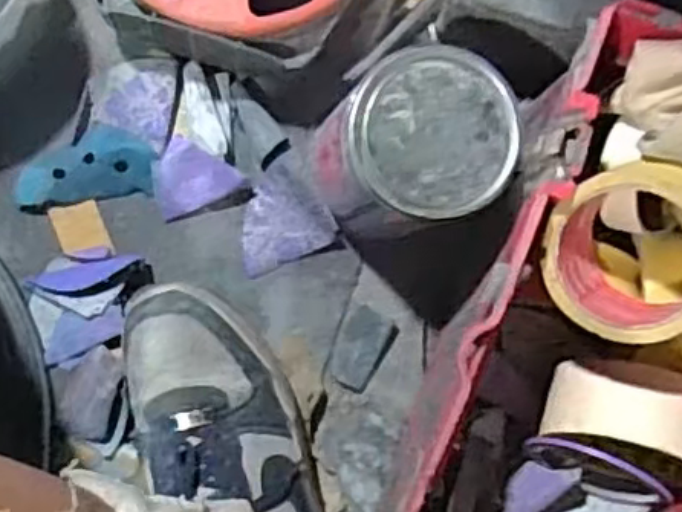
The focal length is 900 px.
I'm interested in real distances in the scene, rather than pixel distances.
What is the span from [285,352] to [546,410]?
0.179m

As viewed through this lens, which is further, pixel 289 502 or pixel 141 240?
pixel 141 240

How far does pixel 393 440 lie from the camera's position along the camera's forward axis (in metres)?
0.668

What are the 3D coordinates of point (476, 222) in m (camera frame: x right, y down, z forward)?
(0.102, -0.025, 0.740)

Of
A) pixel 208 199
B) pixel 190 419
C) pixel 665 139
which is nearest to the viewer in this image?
pixel 665 139

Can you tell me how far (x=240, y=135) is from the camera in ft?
2.158

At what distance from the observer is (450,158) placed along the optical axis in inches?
21.82

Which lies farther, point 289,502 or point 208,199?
point 208,199

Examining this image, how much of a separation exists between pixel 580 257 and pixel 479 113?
0.104m

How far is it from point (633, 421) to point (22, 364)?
0.398m

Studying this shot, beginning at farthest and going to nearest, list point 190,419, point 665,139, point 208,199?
point 208,199 → point 190,419 → point 665,139

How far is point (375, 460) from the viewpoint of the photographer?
665mm

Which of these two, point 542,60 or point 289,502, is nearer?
point 289,502

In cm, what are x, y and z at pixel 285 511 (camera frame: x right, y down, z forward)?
(-3.6, 16.5, 57.6)

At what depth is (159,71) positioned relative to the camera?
0.657m

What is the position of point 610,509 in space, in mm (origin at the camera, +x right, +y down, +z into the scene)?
(174, 169, 627)

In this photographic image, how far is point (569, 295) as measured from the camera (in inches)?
21.45

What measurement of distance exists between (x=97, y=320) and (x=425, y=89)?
10.74 inches

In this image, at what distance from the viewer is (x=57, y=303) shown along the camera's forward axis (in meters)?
0.633

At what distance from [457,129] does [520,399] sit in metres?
0.197

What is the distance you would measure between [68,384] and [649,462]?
15.65 inches

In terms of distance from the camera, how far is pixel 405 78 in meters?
0.554

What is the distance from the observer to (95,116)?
0.654 metres
